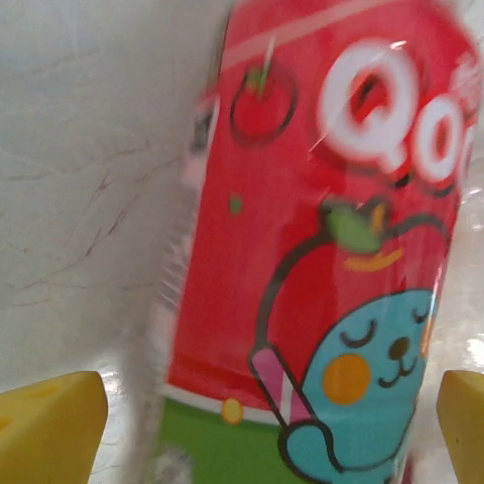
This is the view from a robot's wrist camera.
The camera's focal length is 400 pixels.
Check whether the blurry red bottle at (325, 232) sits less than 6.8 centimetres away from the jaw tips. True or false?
True.
